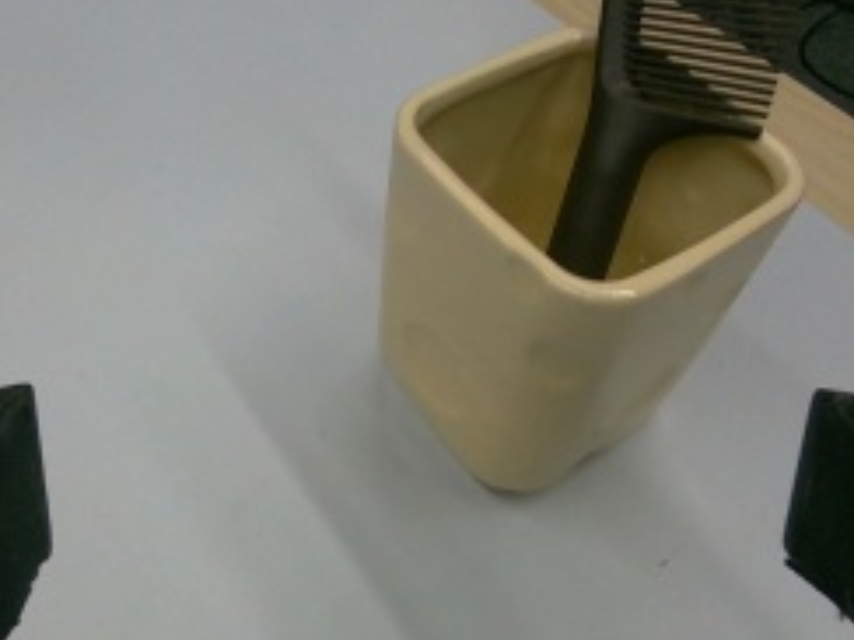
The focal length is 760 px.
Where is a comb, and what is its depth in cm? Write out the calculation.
Location: (701, 1)
Edge pixels: (593, 89), (761, 125)
Apparent span = √((761 − 593)² + (125 − 89)²) = 172 px
Physical span ≈ 4.2 cm
Depth = focal length × physical span / apparent span = 760 × 4.2 / 172 = 18.6 cm
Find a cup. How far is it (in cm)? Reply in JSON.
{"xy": [537, 354], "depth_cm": 18.1}
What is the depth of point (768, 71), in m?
0.187
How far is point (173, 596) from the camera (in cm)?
23.3
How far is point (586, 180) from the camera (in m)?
0.212
